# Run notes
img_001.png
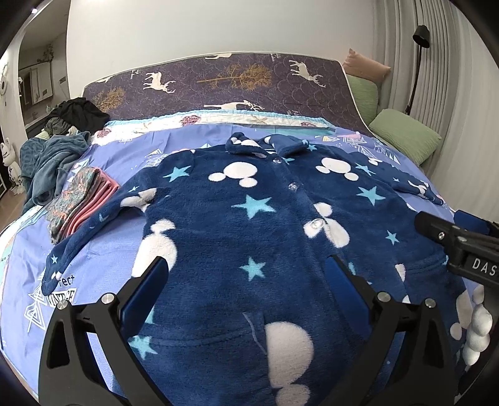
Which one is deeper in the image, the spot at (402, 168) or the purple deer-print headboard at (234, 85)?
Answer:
It would be the purple deer-print headboard at (234, 85).
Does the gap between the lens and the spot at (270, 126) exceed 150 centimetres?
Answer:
No.
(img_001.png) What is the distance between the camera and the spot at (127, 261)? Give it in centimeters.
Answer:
About 19.4 centimetres from the camera.
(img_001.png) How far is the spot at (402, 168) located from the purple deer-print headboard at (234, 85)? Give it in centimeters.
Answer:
Around 95.4 centimetres.
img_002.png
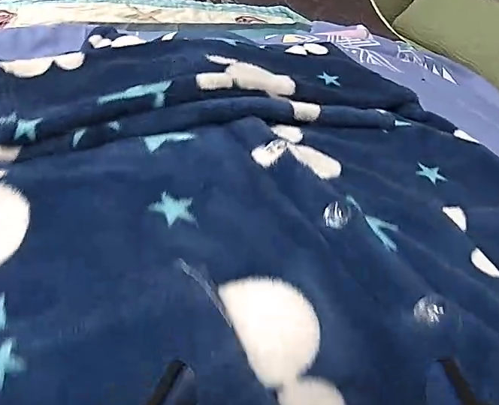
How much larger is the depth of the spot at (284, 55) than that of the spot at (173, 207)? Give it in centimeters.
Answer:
The spot at (284, 55) sits 18.9 centimetres further back.
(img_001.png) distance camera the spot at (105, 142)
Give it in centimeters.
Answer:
Its depth is about 70.1 centimetres.
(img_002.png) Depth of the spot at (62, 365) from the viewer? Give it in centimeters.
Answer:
14.9 centimetres or so.
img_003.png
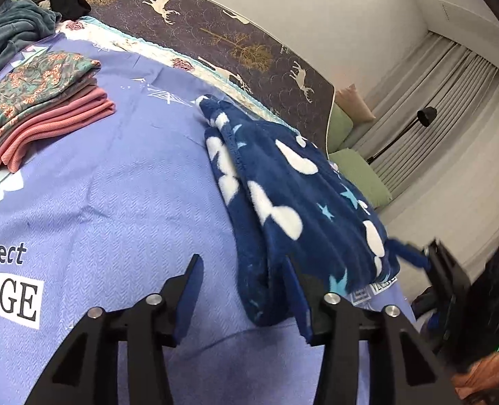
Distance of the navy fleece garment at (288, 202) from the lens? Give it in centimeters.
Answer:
18.0 centimetres.
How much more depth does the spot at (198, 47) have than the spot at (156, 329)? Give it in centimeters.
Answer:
Close to 70.4 centimetres.
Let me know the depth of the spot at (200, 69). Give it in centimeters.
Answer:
Looks like 66.9 centimetres.
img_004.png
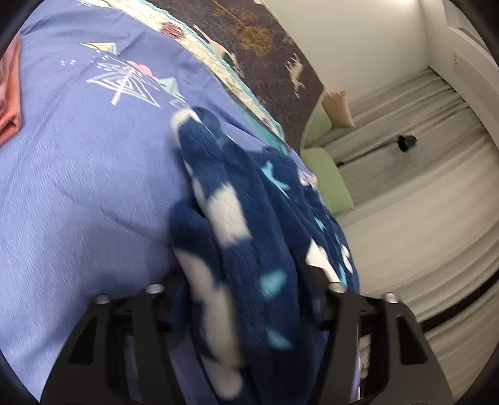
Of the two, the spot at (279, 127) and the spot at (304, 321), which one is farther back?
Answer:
Looks like the spot at (279, 127).
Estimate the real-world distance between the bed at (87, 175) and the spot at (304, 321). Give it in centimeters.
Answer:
About 13.6 centimetres, straight-line.
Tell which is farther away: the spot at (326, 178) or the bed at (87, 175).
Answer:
The spot at (326, 178) is further.
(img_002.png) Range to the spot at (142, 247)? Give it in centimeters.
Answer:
21.2 centimetres, roughly.
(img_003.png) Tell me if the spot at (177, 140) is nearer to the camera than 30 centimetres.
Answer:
Yes.
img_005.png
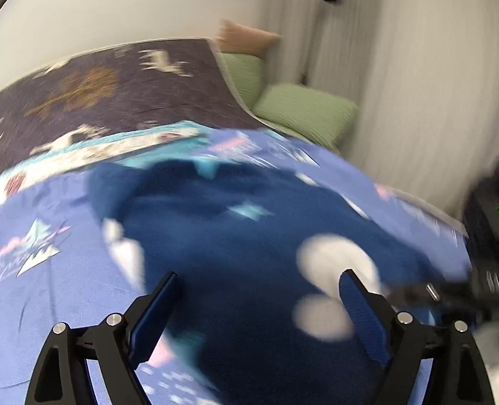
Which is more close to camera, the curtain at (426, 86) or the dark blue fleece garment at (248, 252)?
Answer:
It's the dark blue fleece garment.
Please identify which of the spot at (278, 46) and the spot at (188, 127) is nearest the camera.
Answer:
I'd say the spot at (188, 127).
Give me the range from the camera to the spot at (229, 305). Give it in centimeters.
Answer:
Maybe 10.1 centimetres.
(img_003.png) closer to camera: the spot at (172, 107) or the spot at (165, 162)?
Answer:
The spot at (165, 162) is closer to the camera.
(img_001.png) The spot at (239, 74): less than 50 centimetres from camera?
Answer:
No.
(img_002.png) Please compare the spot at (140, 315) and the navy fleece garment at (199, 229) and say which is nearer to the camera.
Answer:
That's the spot at (140, 315).
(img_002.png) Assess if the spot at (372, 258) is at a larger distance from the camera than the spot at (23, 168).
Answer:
No.
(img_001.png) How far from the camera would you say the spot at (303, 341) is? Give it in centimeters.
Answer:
The spot at (303, 341) sits about 12.1 centimetres away.
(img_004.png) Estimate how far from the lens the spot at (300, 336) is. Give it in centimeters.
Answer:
7.1 centimetres, roughly.
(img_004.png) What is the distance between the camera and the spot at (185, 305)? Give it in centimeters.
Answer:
It's about 8.1 centimetres away.
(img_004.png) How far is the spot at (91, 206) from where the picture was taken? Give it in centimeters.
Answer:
The spot at (91, 206) sits about 7.3 centimetres away.
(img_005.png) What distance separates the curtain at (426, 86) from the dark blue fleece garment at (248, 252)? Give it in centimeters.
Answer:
About 110.9 centimetres, straight-line.
